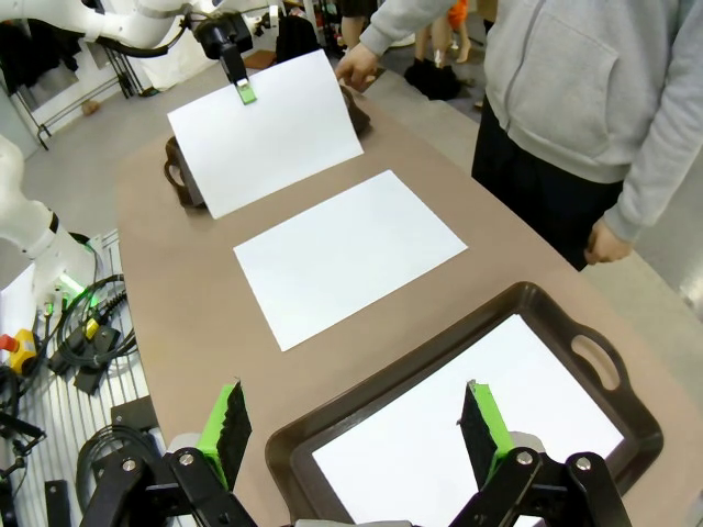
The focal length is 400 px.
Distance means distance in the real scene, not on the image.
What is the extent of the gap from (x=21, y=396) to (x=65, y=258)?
1.123 ft

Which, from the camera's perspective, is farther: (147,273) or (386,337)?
(147,273)

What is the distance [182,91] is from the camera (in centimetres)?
300.4

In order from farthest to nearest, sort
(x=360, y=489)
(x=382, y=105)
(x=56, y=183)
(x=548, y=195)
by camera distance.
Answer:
1. (x=56, y=183)
2. (x=382, y=105)
3. (x=548, y=195)
4. (x=360, y=489)

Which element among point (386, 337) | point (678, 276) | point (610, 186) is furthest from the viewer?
point (678, 276)

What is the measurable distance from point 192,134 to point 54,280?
1.585ft

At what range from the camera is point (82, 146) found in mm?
2814

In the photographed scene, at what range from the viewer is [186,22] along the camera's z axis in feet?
1.912

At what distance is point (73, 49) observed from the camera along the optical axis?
8.487 feet

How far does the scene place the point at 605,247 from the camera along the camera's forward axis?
1.833ft

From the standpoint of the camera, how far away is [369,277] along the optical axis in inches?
21.51

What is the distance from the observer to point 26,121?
9.297ft

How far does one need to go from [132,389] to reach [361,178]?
1.894 feet

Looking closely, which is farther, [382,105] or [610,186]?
[382,105]

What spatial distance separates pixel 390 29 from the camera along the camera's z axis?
0.651 metres

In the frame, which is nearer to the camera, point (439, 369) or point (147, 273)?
point (439, 369)

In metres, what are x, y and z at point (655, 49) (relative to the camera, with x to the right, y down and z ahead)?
(0.397, -0.297, 0.347)

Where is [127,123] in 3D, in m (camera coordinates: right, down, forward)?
(-1.940, -1.305, 2.854)

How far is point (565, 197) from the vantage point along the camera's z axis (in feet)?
2.109

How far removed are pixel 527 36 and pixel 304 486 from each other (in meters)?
0.681

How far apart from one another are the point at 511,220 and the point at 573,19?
0.322m

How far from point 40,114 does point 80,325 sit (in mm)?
3893

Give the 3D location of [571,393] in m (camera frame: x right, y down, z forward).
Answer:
(0.257, 0.140, 0.404)
